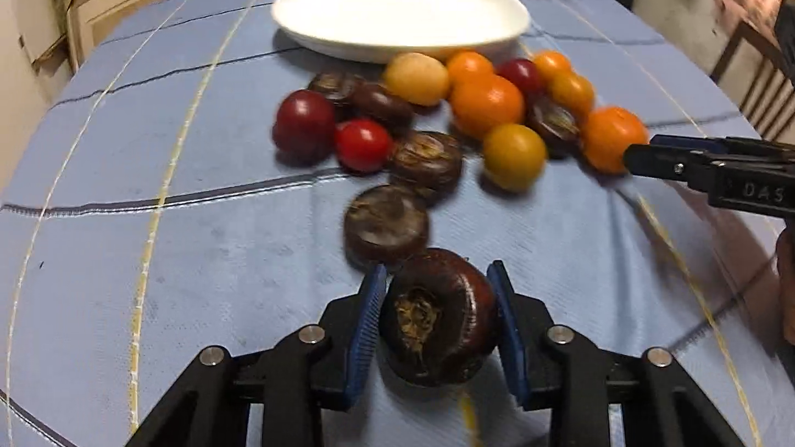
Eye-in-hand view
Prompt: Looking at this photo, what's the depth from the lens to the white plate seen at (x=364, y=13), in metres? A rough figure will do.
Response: Roughly 0.33 metres.

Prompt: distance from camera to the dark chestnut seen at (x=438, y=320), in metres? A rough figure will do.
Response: Roughly 0.09 metres.

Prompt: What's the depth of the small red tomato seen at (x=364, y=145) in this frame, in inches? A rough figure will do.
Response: Roughly 7 inches.

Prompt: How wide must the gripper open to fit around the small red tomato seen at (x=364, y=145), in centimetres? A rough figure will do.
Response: Roughly 3 centimetres.

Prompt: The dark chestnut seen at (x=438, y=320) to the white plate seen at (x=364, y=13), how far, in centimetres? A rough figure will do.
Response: Roughly 34 centimetres.

